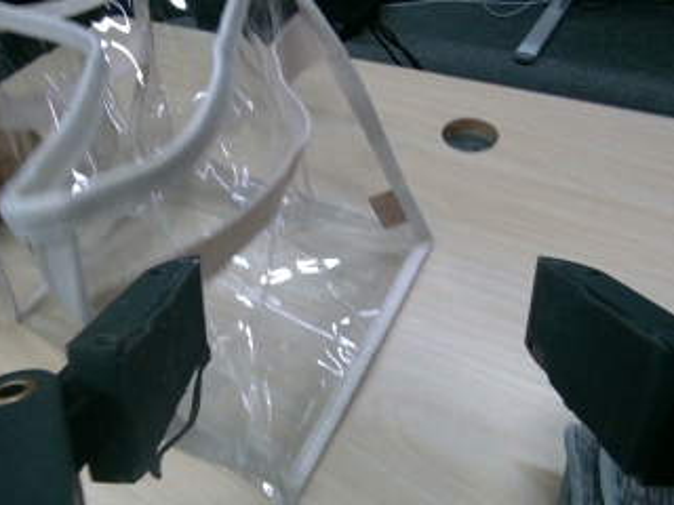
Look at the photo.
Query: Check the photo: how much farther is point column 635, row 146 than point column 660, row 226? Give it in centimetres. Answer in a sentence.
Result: The range offset of point column 635, row 146 beyond point column 660, row 226 is 5.4 cm.
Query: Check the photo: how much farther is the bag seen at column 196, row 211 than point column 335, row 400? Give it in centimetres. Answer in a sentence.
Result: The range offset of the bag seen at column 196, row 211 beyond point column 335, row 400 is 10.8 cm.
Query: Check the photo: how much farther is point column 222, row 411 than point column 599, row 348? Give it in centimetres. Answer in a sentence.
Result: The range offset of point column 222, row 411 beyond point column 599, row 348 is 19.8 cm.
